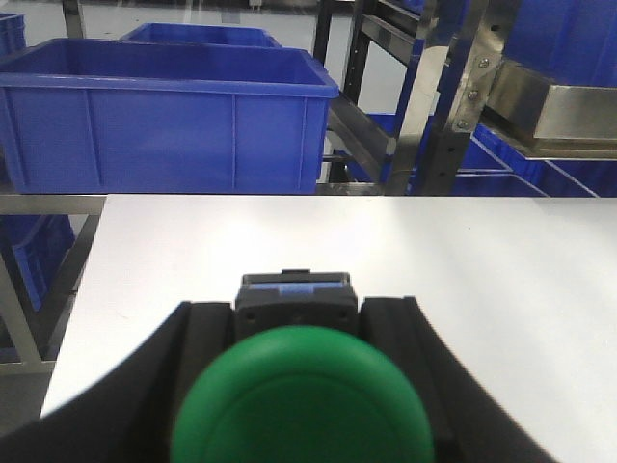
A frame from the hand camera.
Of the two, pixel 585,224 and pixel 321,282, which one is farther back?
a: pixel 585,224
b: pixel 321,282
a
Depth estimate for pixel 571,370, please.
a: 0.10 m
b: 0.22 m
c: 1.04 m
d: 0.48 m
d
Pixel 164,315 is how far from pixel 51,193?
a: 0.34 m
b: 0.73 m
a
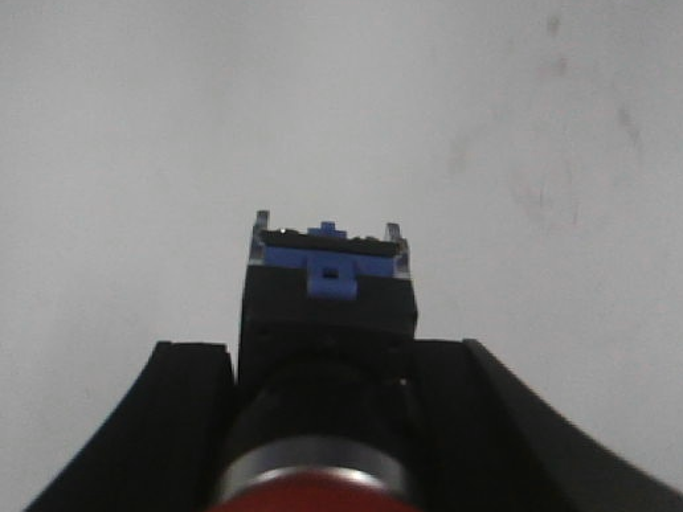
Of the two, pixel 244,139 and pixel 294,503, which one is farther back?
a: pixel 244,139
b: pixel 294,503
a
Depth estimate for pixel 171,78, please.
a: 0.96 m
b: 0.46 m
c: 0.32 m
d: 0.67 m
c
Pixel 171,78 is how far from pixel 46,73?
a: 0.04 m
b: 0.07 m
b
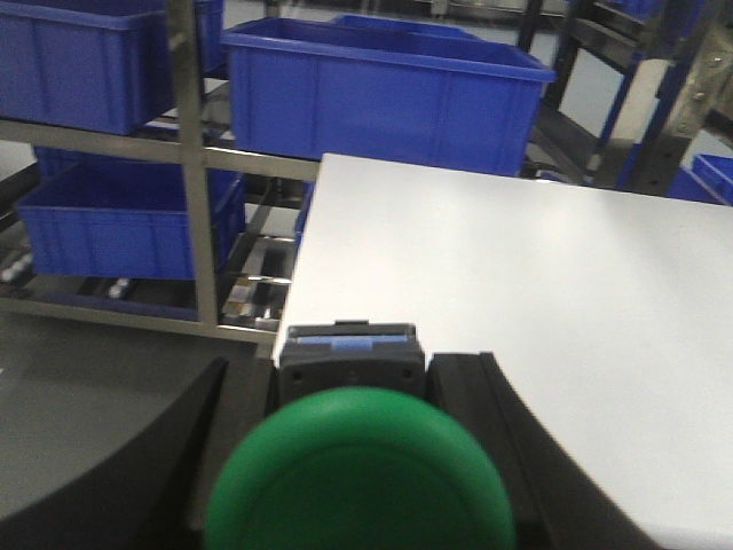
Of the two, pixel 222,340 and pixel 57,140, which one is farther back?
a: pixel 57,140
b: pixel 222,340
b
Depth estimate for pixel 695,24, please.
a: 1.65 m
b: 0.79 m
b
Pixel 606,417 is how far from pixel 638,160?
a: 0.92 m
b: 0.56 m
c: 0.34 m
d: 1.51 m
b
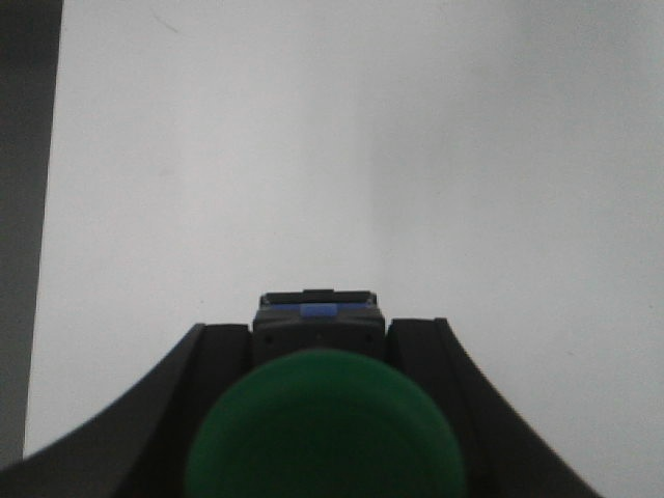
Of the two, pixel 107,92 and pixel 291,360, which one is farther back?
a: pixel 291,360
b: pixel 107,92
b
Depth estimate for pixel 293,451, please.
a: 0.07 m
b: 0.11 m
a
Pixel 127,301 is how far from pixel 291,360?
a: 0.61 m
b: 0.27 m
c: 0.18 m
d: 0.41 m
c
